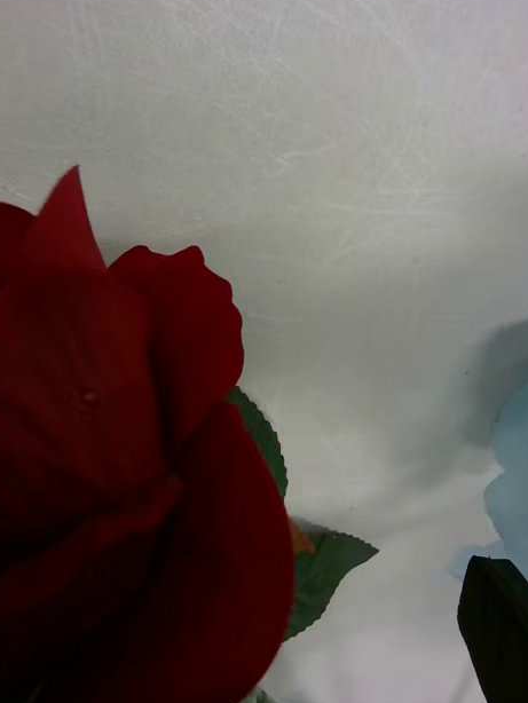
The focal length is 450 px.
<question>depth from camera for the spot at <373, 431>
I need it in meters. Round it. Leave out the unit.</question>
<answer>0.13</answer>
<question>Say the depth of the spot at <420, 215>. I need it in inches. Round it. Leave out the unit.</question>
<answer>4</answer>
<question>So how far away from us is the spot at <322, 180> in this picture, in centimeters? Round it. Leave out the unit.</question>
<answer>10</answer>
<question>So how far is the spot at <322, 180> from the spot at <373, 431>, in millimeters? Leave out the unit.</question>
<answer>74</answer>
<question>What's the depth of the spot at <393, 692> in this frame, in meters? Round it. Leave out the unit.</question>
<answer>0.20</answer>
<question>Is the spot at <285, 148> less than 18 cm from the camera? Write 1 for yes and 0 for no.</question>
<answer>1</answer>
